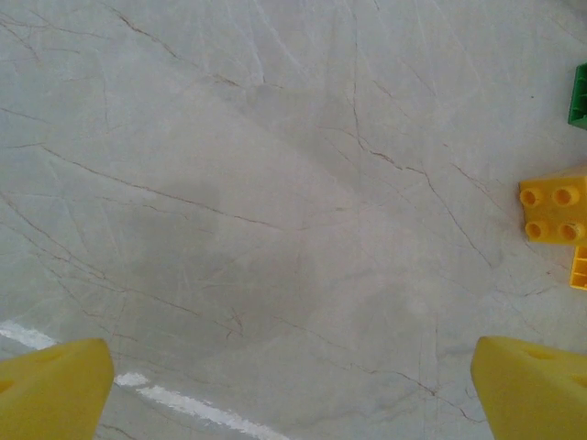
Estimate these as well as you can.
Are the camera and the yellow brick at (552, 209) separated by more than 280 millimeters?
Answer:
no
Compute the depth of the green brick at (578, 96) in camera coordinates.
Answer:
Approximately 185 millimeters.
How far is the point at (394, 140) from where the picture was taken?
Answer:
Roughly 158 millimeters.
